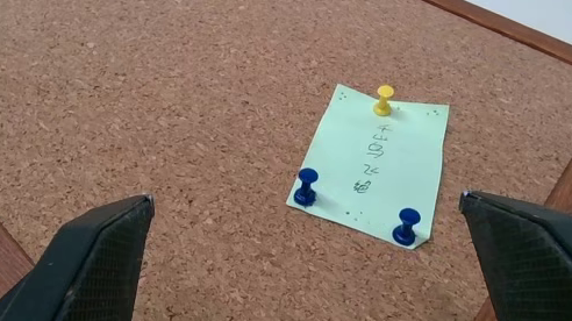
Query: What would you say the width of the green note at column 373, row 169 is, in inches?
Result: Approximately 2.2 inches.
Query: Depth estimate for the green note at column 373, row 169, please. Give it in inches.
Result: Approximately 7.5 inches.
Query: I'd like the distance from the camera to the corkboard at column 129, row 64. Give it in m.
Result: Approximately 0.231 metres.
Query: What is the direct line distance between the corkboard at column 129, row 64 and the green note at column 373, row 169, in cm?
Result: Approximately 13.2 centimetres.
